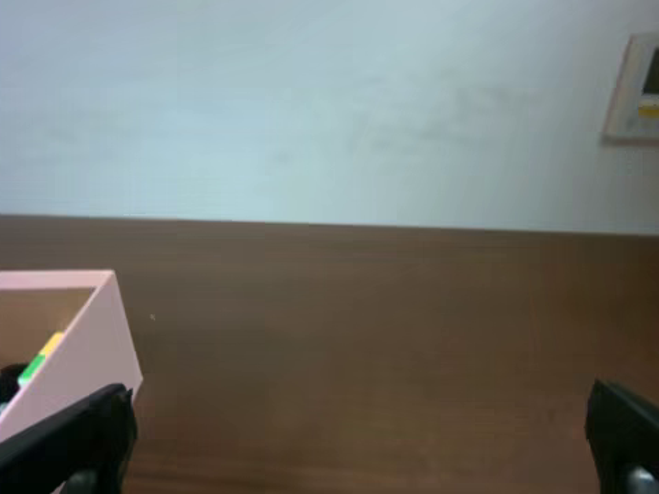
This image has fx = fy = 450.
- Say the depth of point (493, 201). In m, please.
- ~0.603 m
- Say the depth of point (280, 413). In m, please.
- ~0.335 m
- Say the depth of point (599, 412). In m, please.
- ~0.087 m
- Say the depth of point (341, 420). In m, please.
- ~0.328 m
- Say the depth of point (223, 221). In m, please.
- ~0.639 m
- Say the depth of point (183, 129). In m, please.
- ~0.588 m
